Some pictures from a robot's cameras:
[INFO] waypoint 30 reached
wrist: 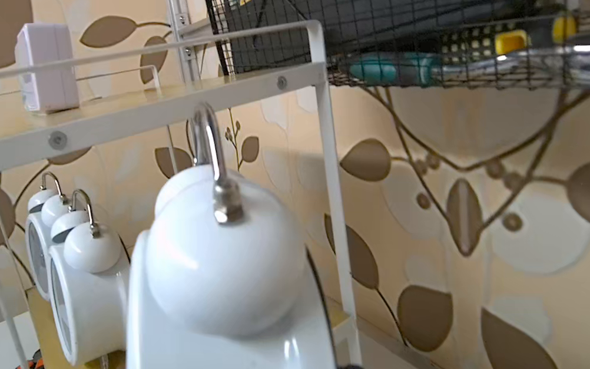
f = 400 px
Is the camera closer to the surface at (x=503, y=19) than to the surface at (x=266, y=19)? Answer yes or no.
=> Yes
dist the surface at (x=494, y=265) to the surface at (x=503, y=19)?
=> About 264 mm
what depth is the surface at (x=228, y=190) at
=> About 81 mm
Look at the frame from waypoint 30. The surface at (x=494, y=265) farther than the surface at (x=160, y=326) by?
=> About 327 mm
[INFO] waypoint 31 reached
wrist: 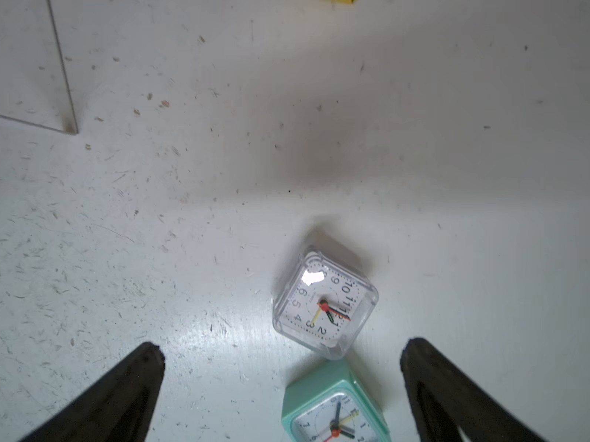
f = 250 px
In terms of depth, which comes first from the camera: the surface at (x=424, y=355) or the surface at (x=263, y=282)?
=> The surface at (x=424, y=355)
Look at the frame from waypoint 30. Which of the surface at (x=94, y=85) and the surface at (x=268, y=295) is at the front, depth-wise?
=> The surface at (x=268, y=295)
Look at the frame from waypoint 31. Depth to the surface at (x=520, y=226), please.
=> About 201 mm
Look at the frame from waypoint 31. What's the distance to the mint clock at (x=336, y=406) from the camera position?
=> About 192 mm
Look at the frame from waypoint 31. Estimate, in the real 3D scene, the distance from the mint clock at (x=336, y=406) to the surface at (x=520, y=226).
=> About 190 mm
